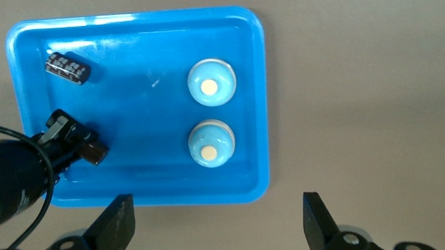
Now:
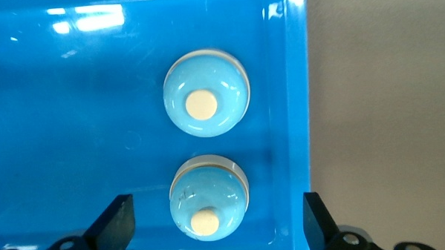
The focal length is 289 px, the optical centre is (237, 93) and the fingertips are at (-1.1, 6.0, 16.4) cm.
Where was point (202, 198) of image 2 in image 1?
[207, 141]
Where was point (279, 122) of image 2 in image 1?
[251, 100]
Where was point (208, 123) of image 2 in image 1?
[212, 98]
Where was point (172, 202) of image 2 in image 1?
[190, 143]
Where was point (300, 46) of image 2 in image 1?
[261, 58]
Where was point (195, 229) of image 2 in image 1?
[203, 156]
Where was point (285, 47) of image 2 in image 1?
[253, 58]
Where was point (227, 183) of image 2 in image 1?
[222, 134]
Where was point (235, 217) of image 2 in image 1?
[226, 154]
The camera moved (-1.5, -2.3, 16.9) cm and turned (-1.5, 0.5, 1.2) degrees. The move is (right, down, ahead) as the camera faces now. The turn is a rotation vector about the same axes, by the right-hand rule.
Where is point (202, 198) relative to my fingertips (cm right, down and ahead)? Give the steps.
In image 1: (207, 141)
Lens distortion: small
Without the rotation = (207, 141) rotated by (1.5, -0.5, -1.2) degrees = (206, 134)
Shift in y = 134 - 198 = -64 px
Pixels from centre = 134 - 93 = 41 px
Depth = (focal length · move down - pixels from centre · move ahead) / shift = (289 · (-2.3) - 41 · 16.9) / (-64) = (-664.7 - 692.9) / (-64) = -1357.6 / (-64) = 21.2 cm
Right of the camera = (x - centre x) · depth / focal length = (202 - 237) · 21.2 / 289 = -2.6 cm
Down from the camera = (y - centre y) · depth / focal length = (198 - 93) · 21.2 / 289 = 7.7 cm
From the fingertips = (right, down, depth) - fingertips = (-2.6, 7.7, 21.2) - (-1.1, 6.0, 16.4) = (-1.5, 1.7, 4.8) cm
Would the fingertips close on that exact spot? no
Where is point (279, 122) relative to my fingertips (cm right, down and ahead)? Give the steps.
In image 1: (251, 100)
Lens distortion: small
Without the rotation = (251, 100) rotated by (1.5, -0.5, -1.2) degrees = (249, 92)
Shift in x = 249 - 279 = -30 px
Pixels from centre = 249 - 237 = 12 px
Depth = (focal length · move right - pixels from centre · move ahead) / shift = (289 · (-1.5) - 12 · 16.9) / (-30) = (-433.5 - 202.8) / (-30) = -636.3 / (-30) = 21.2 cm
Right of the camera = (x - centre x) · depth / focal length = (279 - 237) · 21.2 / 289 = 3.1 cm
Down from the camera = (y - centre y) · depth / focal length = (122 - 93) · 21.2 / 289 = 2.1 cm
From the fingertips = (right, down, depth) - fingertips = (3.1, 2.1, 21.2) - (-1.1, 6.0, 16.4) = (4.2, -3.9, 4.8) cm
Would the fingertips close on that exact spot? no
